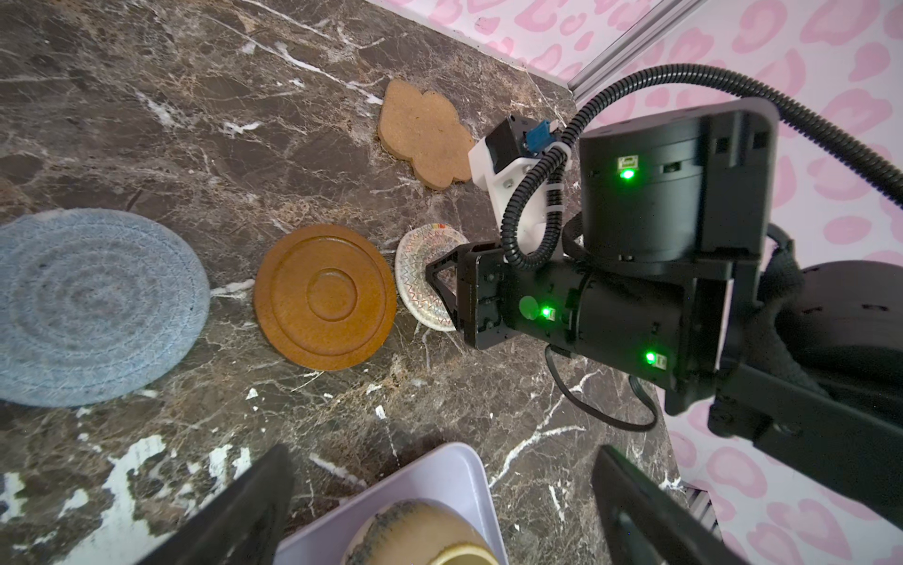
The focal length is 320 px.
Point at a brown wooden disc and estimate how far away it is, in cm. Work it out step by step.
Position in the image: (324, 287)
Edge pixels: (325, 224), (325, 369)
Span in the image = 369 − 224 = 145 px
Actual span ≈ 10.7 cm
Distance from the camera = focal length × actual span ÷ span in the image = 320 × 10.7 ÷ 145 = 23.6 cm
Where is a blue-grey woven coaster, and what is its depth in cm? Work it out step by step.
Position in the image: (105, 293)
Edge pixels: (104, 209), (104, 399)
Span in the image = 399 − 209 = 190 px
Actual span ≈ 10.4 cm
Distance from the camera = focal length × actual span ÷ span in the image = 320 × 10.4 ÷ 190 = 17.5 cm
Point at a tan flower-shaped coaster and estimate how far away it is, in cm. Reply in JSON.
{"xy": [421, 132], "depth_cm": 34.8}
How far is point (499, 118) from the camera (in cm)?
44.5
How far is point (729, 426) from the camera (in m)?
0.128
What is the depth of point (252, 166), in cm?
24.9
